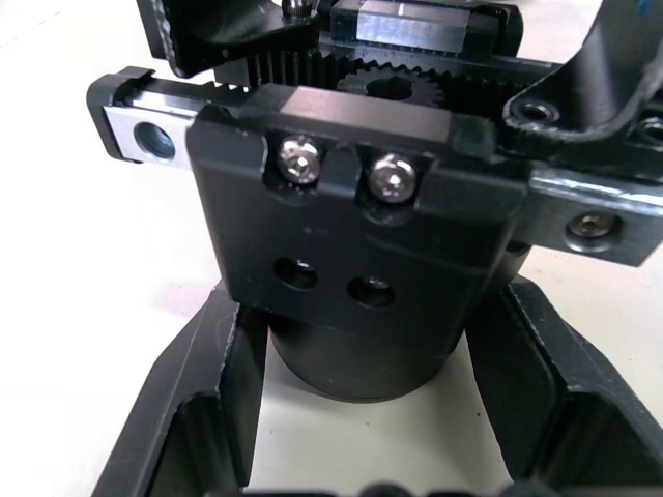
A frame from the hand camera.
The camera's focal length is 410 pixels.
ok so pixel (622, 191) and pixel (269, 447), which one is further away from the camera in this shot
Pixel (269, 447)
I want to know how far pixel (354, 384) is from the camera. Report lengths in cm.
8.1 centimetres
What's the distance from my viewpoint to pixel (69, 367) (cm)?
9.1 centimetres
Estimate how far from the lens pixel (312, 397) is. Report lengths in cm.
8.9 centimetres
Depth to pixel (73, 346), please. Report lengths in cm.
9.5 centimetres
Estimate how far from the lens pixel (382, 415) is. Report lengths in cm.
8.7 centimetres
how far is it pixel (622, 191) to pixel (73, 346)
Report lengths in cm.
11.1 centimetres
